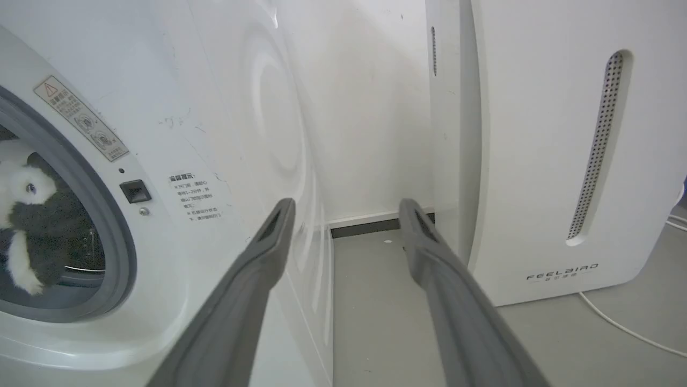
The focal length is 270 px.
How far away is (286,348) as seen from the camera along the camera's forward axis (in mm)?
339

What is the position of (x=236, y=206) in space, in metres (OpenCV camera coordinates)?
(-0.098, 0.014, 0.242)

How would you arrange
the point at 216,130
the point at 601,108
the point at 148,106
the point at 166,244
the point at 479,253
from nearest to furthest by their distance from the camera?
the point at 148,106 → the point at 216,130 → the point at 166,244 → the point at 601,108 → the point at 479,253

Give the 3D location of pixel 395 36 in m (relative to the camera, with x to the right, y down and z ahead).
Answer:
(0.127, -0.372, 0.630)

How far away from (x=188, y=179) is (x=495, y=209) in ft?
1.434

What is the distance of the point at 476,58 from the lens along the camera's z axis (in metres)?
0.362

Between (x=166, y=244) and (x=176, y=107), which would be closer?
(x=176, y=107)

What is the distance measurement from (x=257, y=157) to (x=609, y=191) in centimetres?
54.7

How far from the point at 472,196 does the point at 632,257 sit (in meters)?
0.375

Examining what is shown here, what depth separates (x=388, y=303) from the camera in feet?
2.160

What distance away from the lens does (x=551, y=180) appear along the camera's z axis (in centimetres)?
40.2

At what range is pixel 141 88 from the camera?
0.622 ft

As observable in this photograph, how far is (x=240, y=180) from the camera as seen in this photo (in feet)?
0.850

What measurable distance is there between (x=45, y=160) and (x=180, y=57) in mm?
178

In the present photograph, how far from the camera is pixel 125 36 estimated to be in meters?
0.174

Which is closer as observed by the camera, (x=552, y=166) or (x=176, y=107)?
(x=176, y=107)

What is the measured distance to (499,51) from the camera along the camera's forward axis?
1.064ft

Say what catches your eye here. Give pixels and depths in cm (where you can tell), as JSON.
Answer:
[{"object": "toy", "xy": [27, 215]}, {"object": "machine", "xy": [214, 108], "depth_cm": 22.9}]
